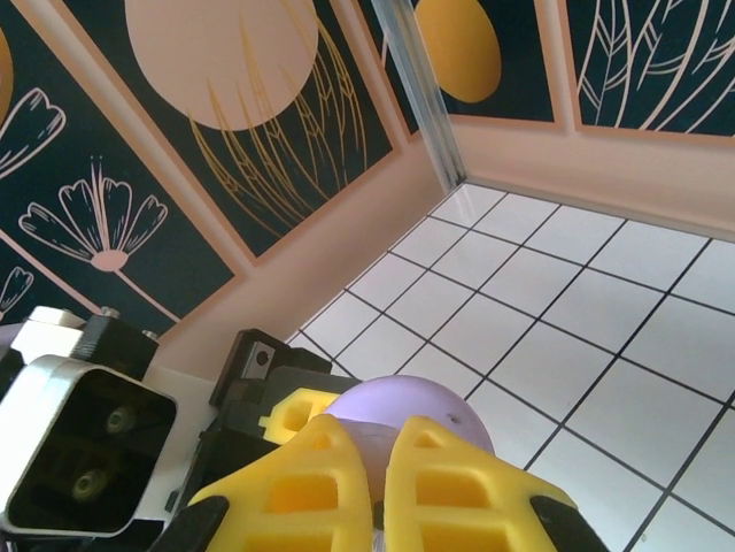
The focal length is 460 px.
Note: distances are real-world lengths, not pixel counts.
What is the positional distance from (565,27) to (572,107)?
104 millimetres

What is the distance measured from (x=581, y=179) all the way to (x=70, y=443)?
70.9 cm

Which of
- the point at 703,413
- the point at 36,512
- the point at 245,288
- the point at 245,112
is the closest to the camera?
the point at 36,512

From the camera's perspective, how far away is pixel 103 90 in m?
0.54

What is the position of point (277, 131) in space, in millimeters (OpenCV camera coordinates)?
(-135, -223, 679)

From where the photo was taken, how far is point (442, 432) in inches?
3.29

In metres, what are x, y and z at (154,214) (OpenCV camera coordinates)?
(-0.291, -0.091, 0.618)

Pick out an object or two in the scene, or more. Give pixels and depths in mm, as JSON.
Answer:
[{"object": "lilac dome", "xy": [395, 408], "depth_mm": 110}]

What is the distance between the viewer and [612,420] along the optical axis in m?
0.43

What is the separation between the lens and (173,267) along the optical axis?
65.5 centimetres

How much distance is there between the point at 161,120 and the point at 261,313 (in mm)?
327

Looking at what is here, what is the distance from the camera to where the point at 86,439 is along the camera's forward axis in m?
0.12

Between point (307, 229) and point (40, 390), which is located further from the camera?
point (307, 229)

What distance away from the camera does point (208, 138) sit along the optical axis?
2.054 feet

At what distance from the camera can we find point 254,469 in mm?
71

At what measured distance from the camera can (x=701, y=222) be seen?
22.03 inches

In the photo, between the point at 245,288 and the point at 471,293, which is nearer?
the point at 471,293
